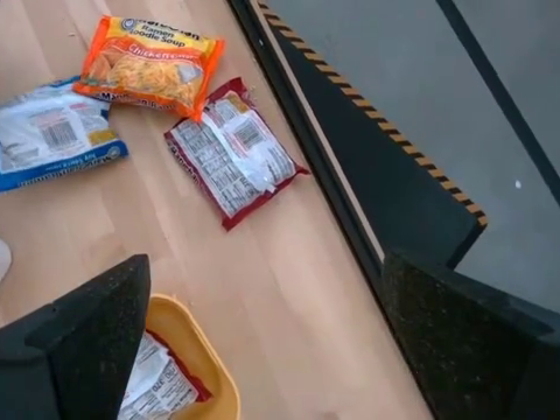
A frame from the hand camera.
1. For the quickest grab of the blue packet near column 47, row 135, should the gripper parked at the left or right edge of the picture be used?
left
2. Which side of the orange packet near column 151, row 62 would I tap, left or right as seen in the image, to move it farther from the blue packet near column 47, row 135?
left
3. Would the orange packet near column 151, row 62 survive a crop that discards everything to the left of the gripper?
no
